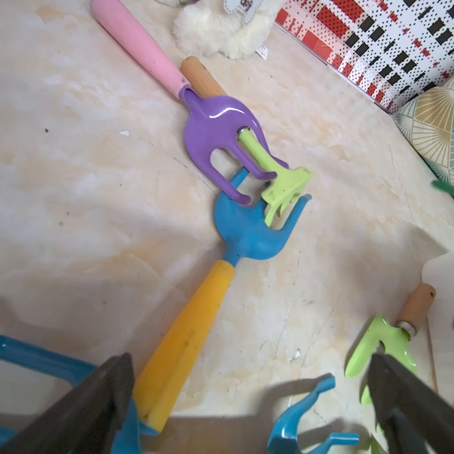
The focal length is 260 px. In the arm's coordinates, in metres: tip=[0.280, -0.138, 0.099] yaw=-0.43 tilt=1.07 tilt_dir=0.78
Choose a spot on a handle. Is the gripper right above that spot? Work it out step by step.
Handle: at (163, 68)
Going straight down, the gripper lands at: (183, 369)
Offset right in the image ≈ -0.048 m
Offset up in the image ≈ 0.217 m
Image right, in the arm's axes = (cos(yaw), sin(yaw)) = (cos(-0.43), sin(-0.43)) = (0.909, -0.417)
Image up, in the arm's axes = (-sin(yaw), cos(yaw)) = (0.417, 0.909)
Move = offset right × image right + offset up × image up = -0.048 × (0.909, -0.417) + 0.217 × (0.417, 0.909) = (0.047, 0.217) m
Goal = tip + move = (0.280, -0.138) + (0.047, 0.217) = (0.327, 0.079) m
Distance to move = √(0.047² + 0.217²) = 0.222 m
Lined up (within 0.02 m)? 0.222 ≥ 0.02, so no
